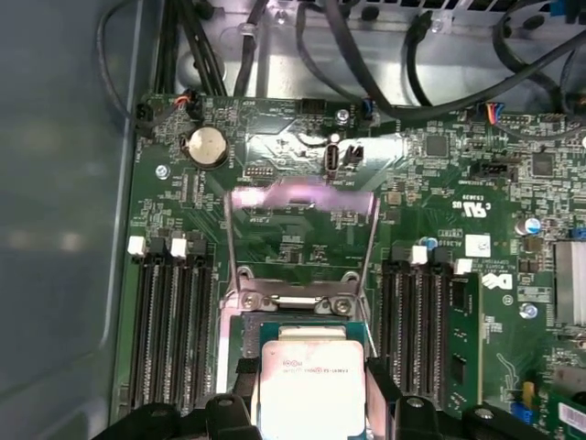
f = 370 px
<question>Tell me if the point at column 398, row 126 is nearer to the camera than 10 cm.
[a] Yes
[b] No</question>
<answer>b</answer>
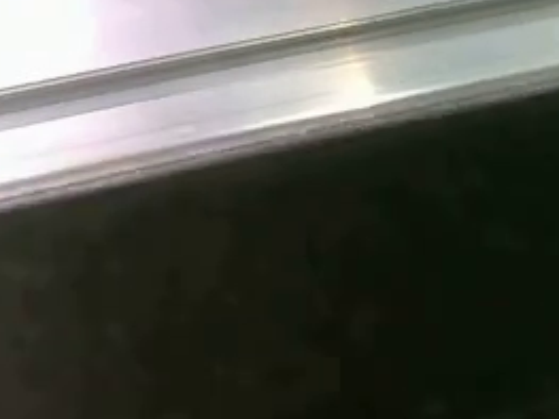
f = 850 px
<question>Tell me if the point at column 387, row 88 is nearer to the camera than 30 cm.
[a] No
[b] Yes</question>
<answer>b</answer>
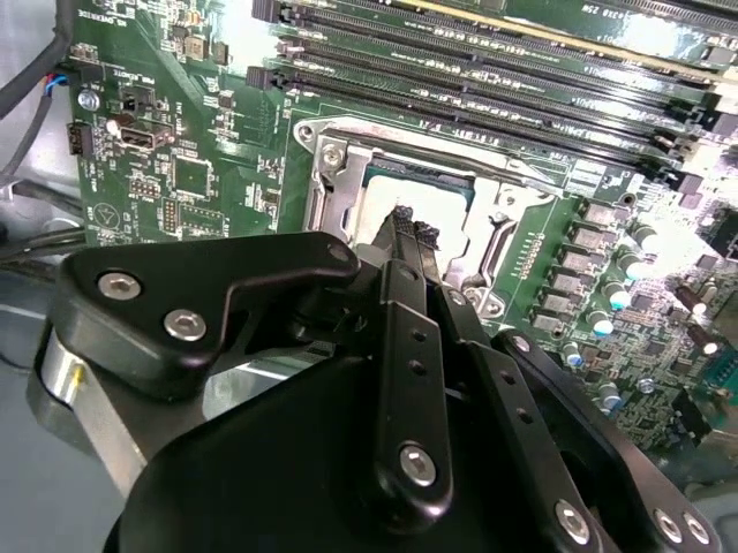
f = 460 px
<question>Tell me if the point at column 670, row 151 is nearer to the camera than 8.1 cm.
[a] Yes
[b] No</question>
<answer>b</answer>
